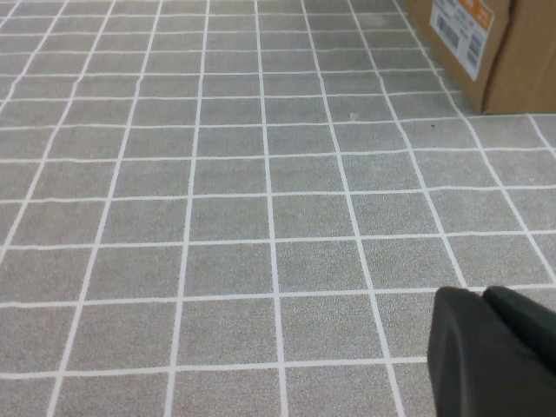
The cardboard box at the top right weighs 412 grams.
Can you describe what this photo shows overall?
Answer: A grey surface with a grid of pale lines, like small tiles, fills most of the view. Part of a brown cardboard box with a white label is at the top right. Something dark, probably part of the gripper, pokes in at the bottom right.
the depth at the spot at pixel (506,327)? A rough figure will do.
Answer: 9 cm
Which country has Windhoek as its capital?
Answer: Windhoek is the capital of Namibia.
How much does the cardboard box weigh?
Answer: The cardboard box weighs 412 grams.
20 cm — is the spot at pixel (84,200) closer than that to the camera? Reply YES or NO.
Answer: NO
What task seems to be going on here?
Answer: Unclear, perhaps approaching or moving away from a box
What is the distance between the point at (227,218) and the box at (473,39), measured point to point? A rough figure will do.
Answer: 23 cm
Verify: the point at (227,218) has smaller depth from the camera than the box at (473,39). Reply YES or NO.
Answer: YES
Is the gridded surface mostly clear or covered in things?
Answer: It is mostly clear.
